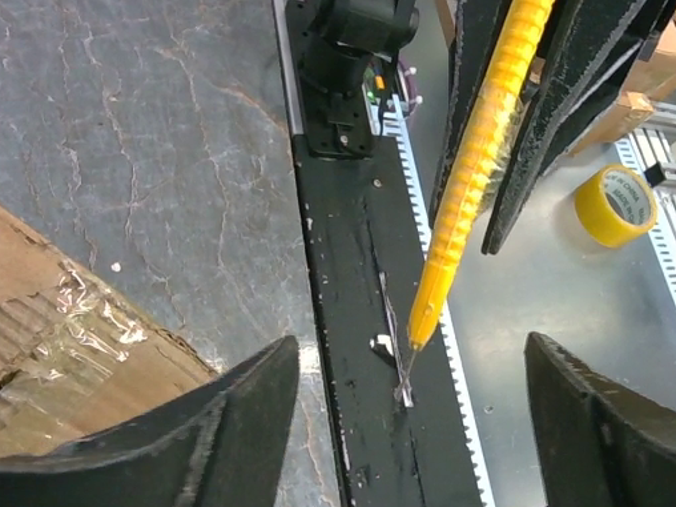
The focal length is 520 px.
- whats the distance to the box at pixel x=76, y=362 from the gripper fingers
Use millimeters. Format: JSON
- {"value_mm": 143}
